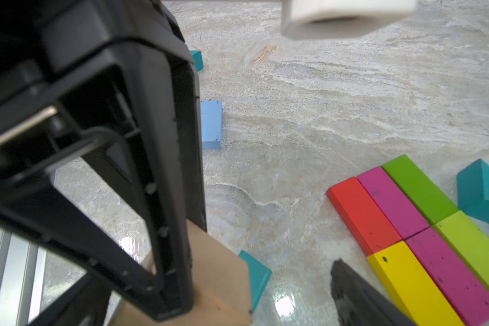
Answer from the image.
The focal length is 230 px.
L/R offset to the pink block seen at (475, 305) (cm) = 18.3 right
the pink block seen at (475, 305) distance along gripper axis (cm) = 4.0
